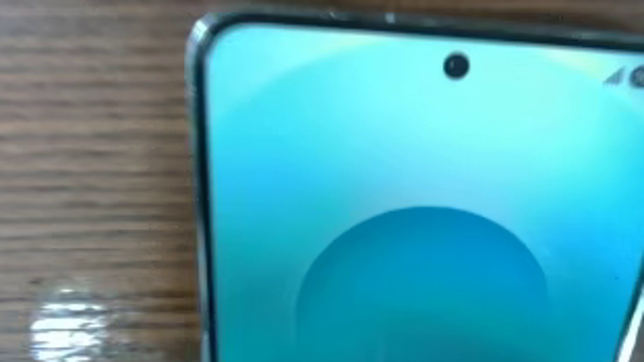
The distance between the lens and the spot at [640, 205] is ten centimetres.
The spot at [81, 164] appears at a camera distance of ten centimetres.
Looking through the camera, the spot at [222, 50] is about nine centimetres away.
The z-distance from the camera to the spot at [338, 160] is ten centimetres.
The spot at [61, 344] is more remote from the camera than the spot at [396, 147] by two centimetres.
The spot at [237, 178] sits ten centimetres from the camera.
